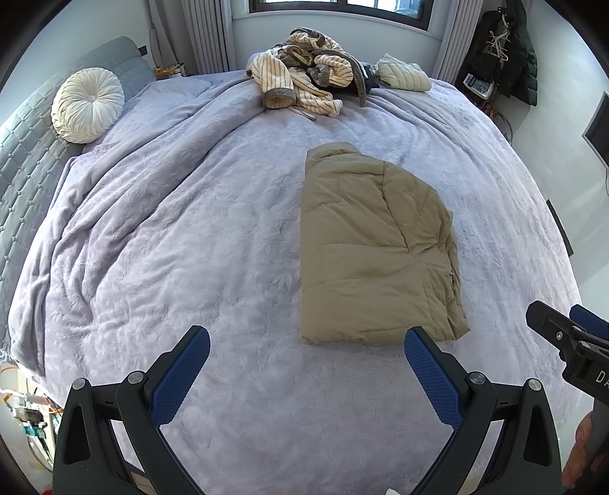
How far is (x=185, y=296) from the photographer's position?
0.405 metres

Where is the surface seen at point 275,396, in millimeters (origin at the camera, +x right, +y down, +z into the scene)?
(-48, 214, 320)

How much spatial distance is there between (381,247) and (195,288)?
33.8 cm

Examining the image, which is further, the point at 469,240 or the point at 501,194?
the point at 501,194

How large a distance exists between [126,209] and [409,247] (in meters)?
0.612

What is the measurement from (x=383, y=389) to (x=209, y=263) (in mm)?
392

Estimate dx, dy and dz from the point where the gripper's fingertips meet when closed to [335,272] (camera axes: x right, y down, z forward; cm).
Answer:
(4.1, -1.6, 18.4)

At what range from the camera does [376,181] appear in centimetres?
34.3

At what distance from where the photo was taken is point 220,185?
538 mm

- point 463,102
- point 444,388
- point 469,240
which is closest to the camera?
point 444,388

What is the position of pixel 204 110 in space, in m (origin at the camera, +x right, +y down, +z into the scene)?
(-0.364, -0.539, 0.673)

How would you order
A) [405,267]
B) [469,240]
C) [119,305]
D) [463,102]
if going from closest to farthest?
[405,267] < [119,305] < [469,240] < [463,102]

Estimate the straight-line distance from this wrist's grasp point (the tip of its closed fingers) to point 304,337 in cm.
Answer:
22.7

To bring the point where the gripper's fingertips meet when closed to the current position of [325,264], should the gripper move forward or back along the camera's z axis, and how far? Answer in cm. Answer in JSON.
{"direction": "forward", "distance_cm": 19.4}

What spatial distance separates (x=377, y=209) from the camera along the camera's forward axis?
336 mm

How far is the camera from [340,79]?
2.108 ft

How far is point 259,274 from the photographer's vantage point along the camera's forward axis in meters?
0.426

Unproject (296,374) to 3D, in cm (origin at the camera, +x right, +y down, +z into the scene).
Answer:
(-1.4, 18.1, 33.9)

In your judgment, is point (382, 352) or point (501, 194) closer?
point (382, 352)

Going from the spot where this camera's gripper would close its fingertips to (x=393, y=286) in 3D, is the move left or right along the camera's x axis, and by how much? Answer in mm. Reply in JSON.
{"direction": "right", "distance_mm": 118}

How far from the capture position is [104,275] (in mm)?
408

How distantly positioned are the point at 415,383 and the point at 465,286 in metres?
0.226

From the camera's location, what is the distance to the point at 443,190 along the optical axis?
525 millimetres

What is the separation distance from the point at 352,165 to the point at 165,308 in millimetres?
426

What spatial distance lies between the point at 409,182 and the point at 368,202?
82 millimetres

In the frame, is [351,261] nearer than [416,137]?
Yes

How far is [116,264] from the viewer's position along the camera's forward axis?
0.423 m
